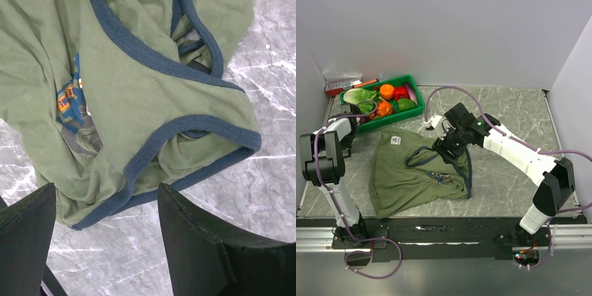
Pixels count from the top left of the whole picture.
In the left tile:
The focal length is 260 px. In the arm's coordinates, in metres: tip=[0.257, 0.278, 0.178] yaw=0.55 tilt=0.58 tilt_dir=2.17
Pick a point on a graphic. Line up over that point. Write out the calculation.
Graphic: at (74, 109)
Going straight down, the gripper lands at: (115, 143)
Gap right in the image ≈ -0.046 m
Gap up in the image ≈ 0.029 m
Image right, in the arm's axes = (cos(yaw), sin(yaw)) = (cos(0.55), sin(0.55)) = (0.853, 0.523)
Image up, in the arm's axes = (-sin(yaw), cos(yaw)) = (-0.523, 0.853)
Move = gap right × image right + gap up × image up = -0.046 × (0.853, 0.523) + 0.029 × (-0.523, 0.853) = (-0.054, 0.001) m
Goal = tip + move = (0.257, 0.278) + (-0.054, 0.001) = (0.203, 0.279) m
Length of the move = √((-0.054)² + 0.001²) = 0.054 m
Lined up to begin with (within 0.02 m)? 0.054 ≥ 0.02, so no
